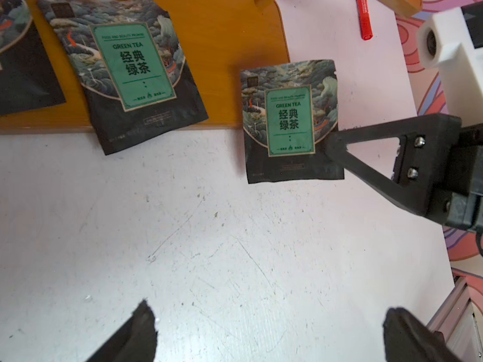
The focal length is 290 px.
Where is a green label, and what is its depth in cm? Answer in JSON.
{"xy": [127, 45], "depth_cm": 18.3}
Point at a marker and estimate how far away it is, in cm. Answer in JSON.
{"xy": [363, 7], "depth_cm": 47.4}
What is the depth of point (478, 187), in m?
0.164
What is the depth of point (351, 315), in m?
0.315
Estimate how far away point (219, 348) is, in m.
0.205
